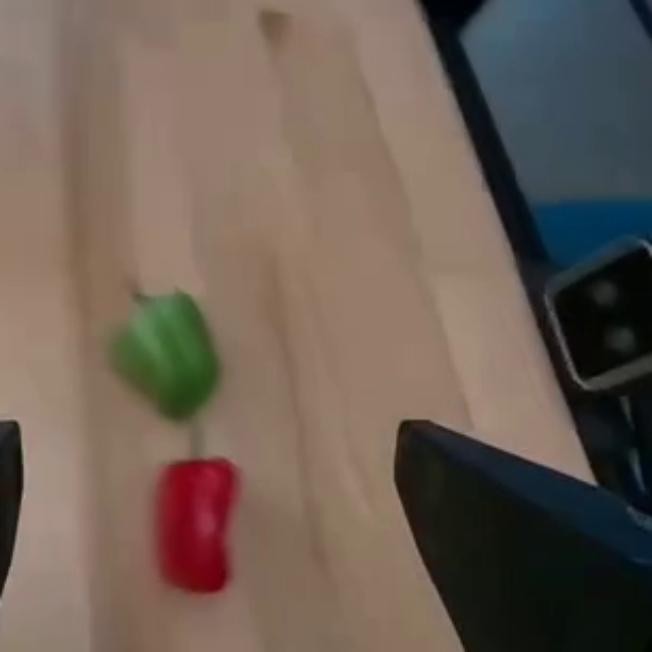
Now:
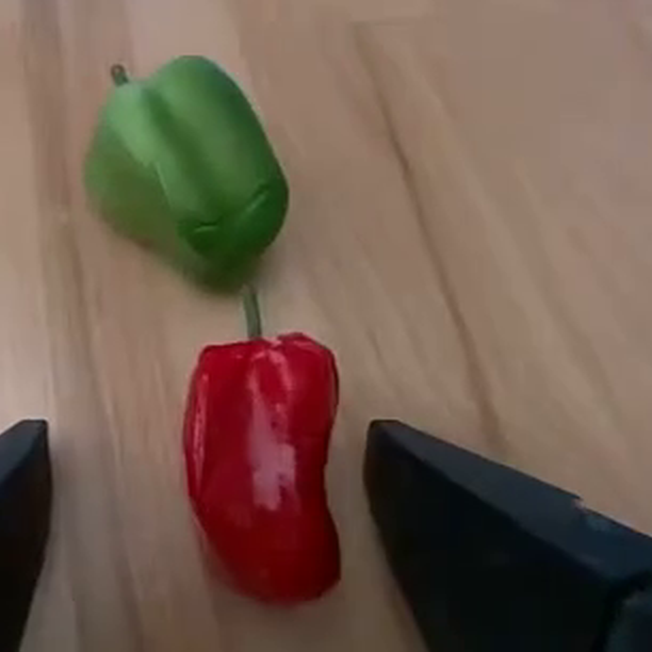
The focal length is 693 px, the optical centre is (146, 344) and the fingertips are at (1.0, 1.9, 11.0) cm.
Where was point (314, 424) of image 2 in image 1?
[224, 505]
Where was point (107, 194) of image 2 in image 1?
[121, 361]
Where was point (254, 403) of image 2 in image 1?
[193, 491]
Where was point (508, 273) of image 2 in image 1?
[331, 428]
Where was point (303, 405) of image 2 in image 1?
[220, 496]
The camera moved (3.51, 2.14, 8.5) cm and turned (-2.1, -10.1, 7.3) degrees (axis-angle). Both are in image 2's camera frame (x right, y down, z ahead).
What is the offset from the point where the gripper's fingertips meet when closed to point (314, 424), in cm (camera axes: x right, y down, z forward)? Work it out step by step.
Same point in image 1: (224, 505)
Lens distortion: small
Without the rotation = (224, 505) rotated by (2.1, 10.1, -7.3) degrees = (369, 465)
Disparity in x = 369 - 314 = 55 px
Pixels from centre = 369 - 146 = 223 px
Depth = (focal length * move right - pixels from centre * move ahead) / disparity = (693 * 3.51 - 223 * 8.5) / 55 = (2432.43 - 1895.5) / 55 = 536.93 / 55 = 9.8 cm
Right of the camera = (x - centre x) * depth / focal length = (314 - 146) * 9.8 / 693 = 2.4 cm
Down from the camera = (y - centre y) * depth / focal length = (424 - 344) * 9.8 / 693 = 1.1 cm
From the fingertips = (right, down, depth) - fingertips = (2.4, 1.1, 9.8) - (1.0, 1.9, 11.0) = (1.4, -0.8, -1.2) cm
Between the fingers? maybe
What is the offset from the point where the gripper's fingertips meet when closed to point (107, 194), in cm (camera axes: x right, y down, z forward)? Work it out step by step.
Same point in image 1: (121, 361)
Lens distortion: small
Without the rotation = (121, 361) rotated by (2.1, 10.1, -7.3) degrees = (244, 331)
Disparity in x = 244 - 107 = 137 px
Pixels from centre = 244 - 146 = 98 px
Depth = (focal length * move right - pixels from centre * move ahead) / disparity = (693 * 3.51 - 98 * 8.5) / 137 = (2432.43 - 833) / 137 = 1599.43 / 137 = 11.7 cm
Right of the camera = (x - centre x) * depth / focal length = (107 - 146) * 11.7 / 693 = -0.7 cm
Down from the camera = (y - centre y) * depth / focal length = (194 - 344) * 11.7 / 693 = -2.5 cm
From the fingertips = (right, down, depth) - fingertips = (-0.7, -2.5, 11.7) - (1.0, 1.9, 11.0) = (-1.7, -4.4, 0.7) cm
Between the fingers? no
